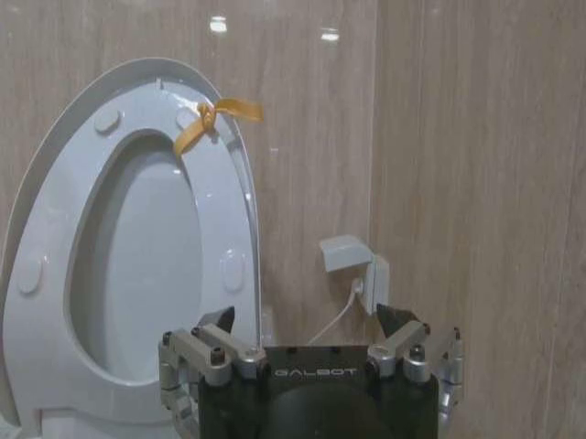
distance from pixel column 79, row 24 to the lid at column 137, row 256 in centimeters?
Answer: ~54.1 cm
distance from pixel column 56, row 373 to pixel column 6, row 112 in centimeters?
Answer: ~58.9 cm
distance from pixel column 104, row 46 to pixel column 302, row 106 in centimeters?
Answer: ~51.1 cm
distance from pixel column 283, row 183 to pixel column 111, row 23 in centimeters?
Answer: ~52.6 cm
